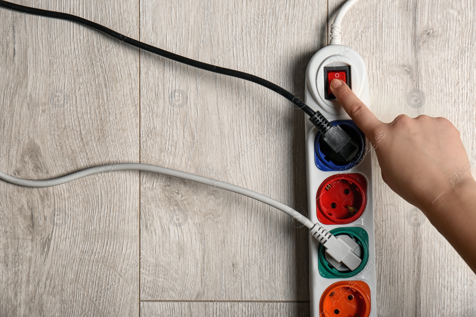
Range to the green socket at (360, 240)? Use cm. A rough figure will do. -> around 32 cm
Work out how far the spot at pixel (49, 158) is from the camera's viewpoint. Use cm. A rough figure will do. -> around 36 cm
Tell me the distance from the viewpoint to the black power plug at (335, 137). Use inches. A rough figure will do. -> around 12 in
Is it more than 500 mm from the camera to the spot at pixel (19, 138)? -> no
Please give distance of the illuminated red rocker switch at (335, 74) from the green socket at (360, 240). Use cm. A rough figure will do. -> around 14 cm
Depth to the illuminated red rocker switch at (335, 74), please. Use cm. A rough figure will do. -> around 32 cm
